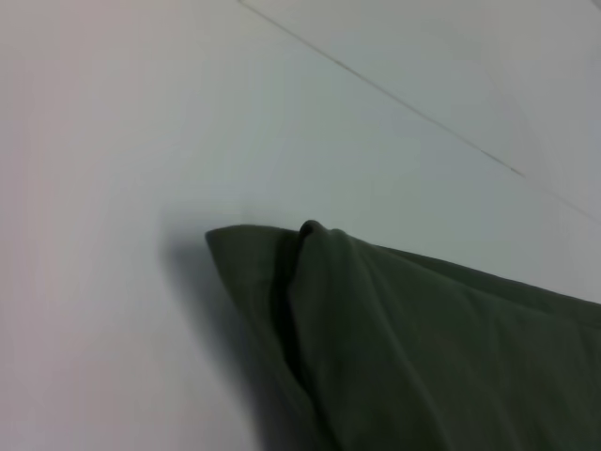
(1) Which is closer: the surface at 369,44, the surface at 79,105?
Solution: the surface at 79,105
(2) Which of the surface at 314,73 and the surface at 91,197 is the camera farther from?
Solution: the surface at 314,73
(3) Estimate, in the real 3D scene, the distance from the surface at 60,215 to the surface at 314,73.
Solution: 179 mm
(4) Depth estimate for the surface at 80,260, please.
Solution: 182 mm
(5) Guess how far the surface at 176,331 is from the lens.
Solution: 191 mm
